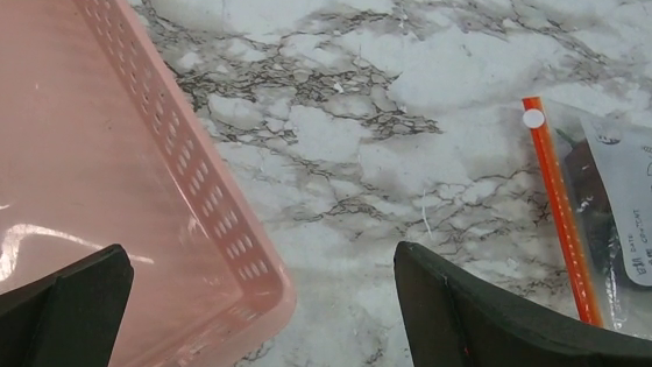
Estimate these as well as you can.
1. The orange zip strip at (580,277) would end up on which side, left or right, if the picture were turned through 180°?
left
2. If you kept only the pixel columns with index above width / 2, would the part of the bag at (596,160) still be visible?
yes
